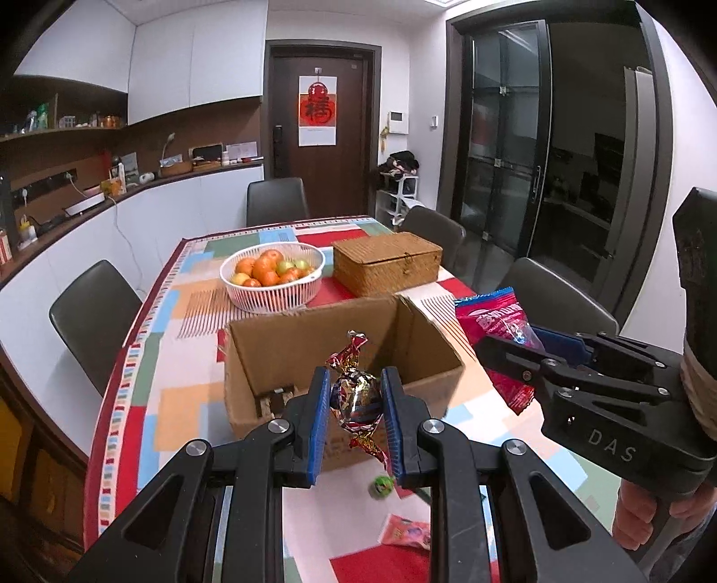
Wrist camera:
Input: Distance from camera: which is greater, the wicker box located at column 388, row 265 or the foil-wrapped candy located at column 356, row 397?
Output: The wicker box, I'd say.
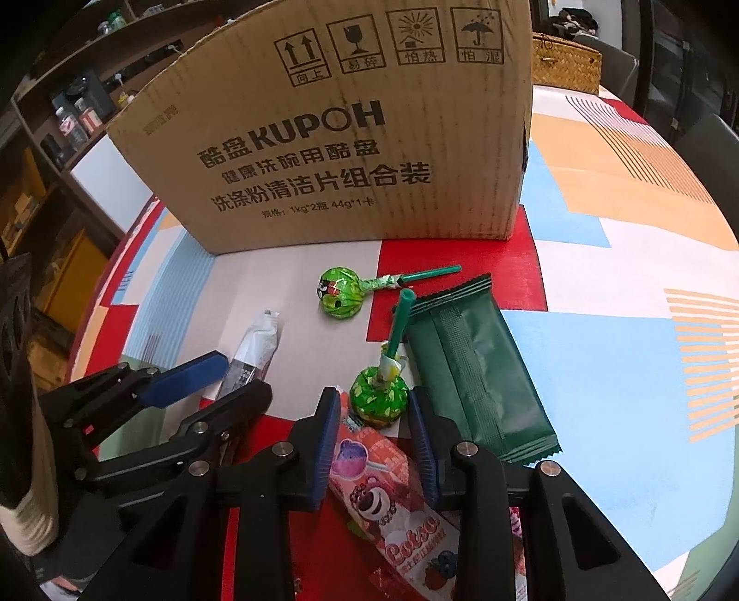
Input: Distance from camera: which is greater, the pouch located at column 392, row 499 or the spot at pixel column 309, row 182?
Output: The spot at pixel column 309, row 182, I'd say.
